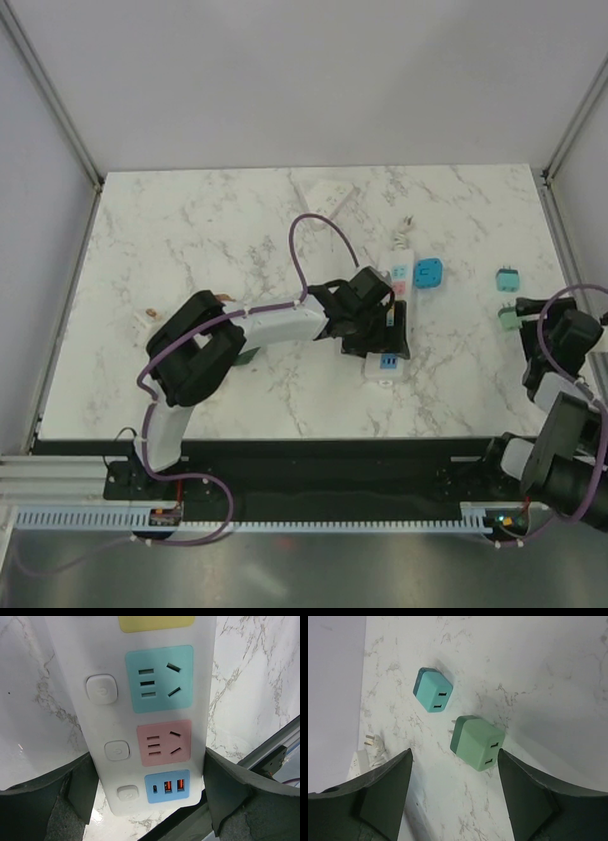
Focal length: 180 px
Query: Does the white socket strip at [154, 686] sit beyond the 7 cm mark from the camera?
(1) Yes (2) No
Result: (1)
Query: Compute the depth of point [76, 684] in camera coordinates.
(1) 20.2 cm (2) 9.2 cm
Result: (2)
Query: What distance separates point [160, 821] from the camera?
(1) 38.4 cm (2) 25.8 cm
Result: (2)
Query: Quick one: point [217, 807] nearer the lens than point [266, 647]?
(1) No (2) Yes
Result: (2)
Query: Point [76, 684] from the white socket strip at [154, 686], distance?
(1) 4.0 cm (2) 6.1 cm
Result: (1)
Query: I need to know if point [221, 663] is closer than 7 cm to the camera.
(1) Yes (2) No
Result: (2)
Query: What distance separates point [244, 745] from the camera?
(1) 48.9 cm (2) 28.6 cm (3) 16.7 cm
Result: (2)
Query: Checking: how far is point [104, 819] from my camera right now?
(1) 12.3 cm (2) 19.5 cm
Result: (2)
